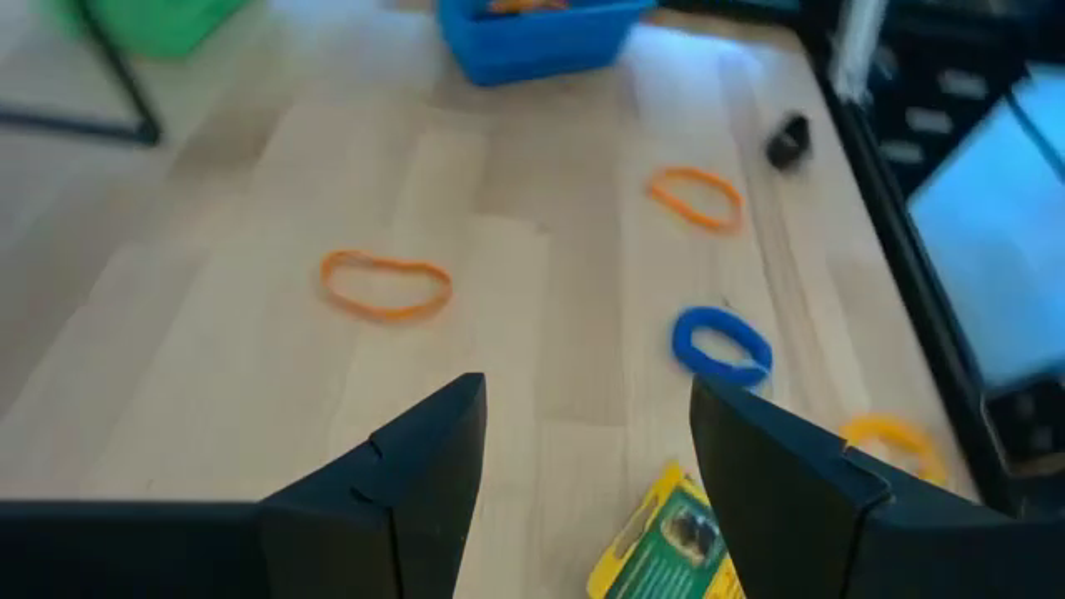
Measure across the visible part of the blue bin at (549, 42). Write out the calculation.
Actual size ≈ 13.6 cm
Edge pixels: (448, 43), (621, 43)
Apparent size = 621 - 448 = 173 px
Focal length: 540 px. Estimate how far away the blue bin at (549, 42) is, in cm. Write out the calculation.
Depth = focal length * actual size / apparent size = 540 * 13.6 / 173 = 42.5 cm
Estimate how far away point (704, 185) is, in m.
0.383
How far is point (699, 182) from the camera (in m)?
0.385
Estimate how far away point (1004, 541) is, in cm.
4.3
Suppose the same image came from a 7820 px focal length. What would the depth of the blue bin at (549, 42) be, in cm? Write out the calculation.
Depth = focal length * actual size / apparent size = 7820 * 13.6 / 173 = 614.8 cm
